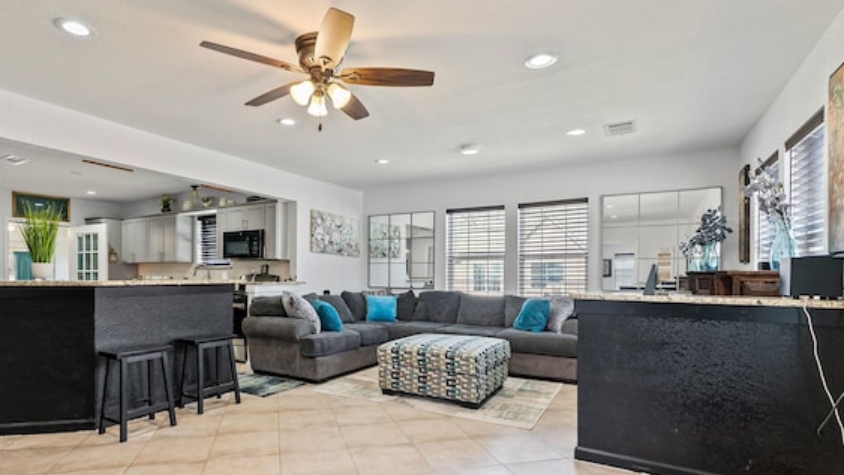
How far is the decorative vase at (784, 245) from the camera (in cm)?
275.4
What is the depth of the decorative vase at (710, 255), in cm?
432.8
